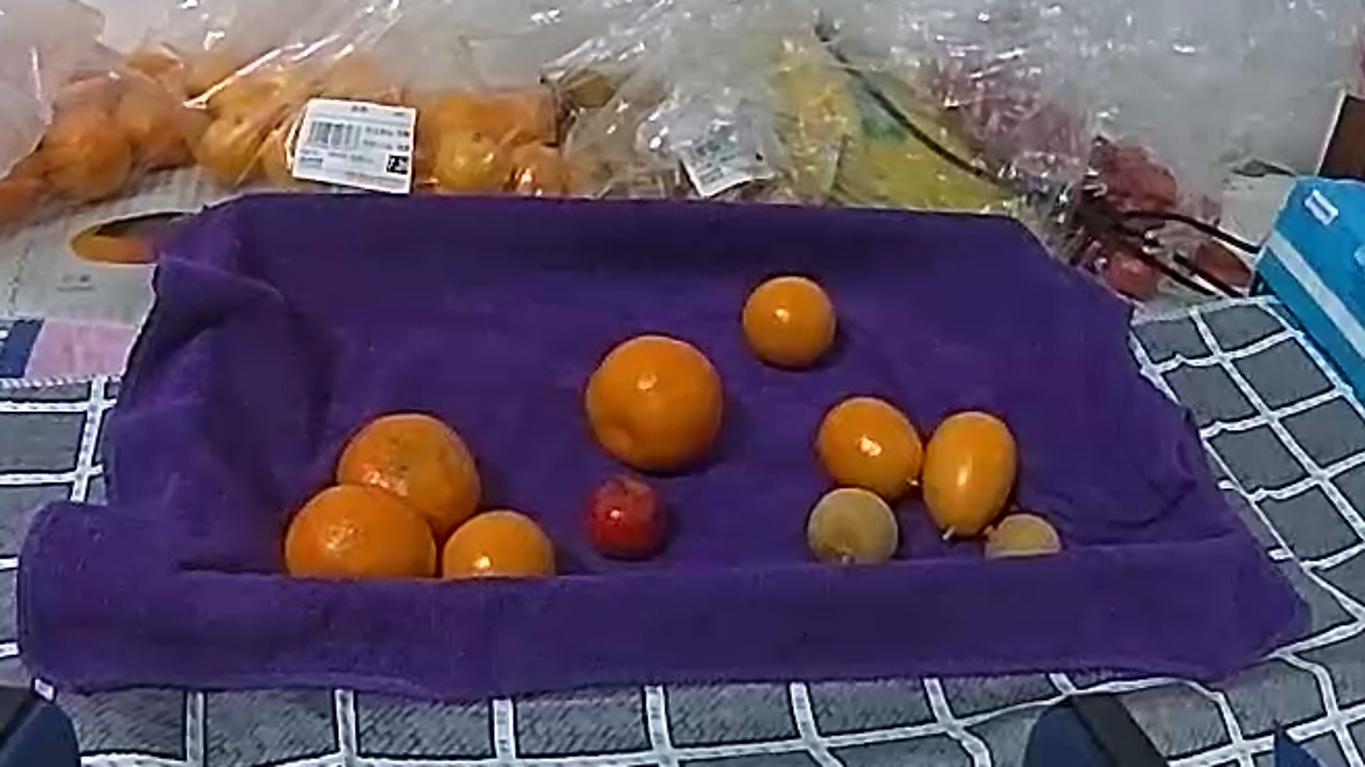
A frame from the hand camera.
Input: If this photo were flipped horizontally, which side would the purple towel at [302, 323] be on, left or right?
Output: right
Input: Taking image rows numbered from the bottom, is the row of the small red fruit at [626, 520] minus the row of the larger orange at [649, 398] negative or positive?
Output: negative
